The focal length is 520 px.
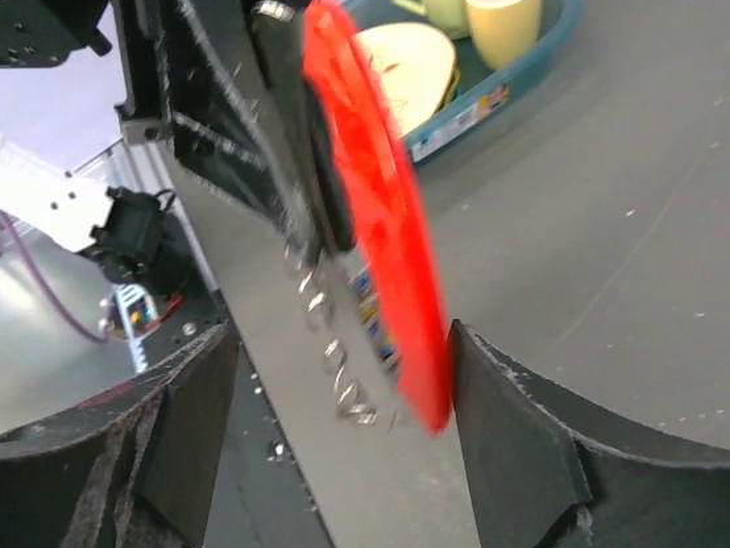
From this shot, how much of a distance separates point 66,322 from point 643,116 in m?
0.738

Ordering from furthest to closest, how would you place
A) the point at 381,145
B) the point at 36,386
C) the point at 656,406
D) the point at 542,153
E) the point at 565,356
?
the point at 36,386 > the point at 542,153 > the point at 565,356 > the point at 656,406 > the point at 381,145

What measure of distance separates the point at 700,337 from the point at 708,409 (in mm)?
59

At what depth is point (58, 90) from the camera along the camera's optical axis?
2.322 ft

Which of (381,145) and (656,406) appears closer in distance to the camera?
(381,145)

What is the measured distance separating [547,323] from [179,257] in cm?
42.1

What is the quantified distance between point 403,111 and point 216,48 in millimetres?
458

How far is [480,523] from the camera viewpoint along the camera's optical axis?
0.114 meters

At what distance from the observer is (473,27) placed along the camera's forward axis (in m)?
0.576

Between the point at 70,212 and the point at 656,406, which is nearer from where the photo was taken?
the point at 656,406

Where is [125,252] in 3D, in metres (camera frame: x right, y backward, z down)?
(-0.244, -0.519, -0.022)

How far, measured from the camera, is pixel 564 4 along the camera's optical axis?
1.743ft

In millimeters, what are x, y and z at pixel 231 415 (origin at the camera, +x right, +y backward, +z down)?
(-140, -539, 148)

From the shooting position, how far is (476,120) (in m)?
0.572

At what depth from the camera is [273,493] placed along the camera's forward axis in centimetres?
49.1

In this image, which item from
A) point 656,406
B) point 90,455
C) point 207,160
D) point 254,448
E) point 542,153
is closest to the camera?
point 90,455

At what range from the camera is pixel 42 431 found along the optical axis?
7.3 cm

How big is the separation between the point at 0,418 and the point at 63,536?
0.726 m

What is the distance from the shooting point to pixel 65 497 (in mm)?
60

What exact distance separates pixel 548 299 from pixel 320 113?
377 millimetres

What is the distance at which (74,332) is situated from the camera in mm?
660

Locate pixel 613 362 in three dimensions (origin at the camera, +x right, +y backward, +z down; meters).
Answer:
(0.215, -0.450, 0.077)

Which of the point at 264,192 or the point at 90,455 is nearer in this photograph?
the point at 90,455
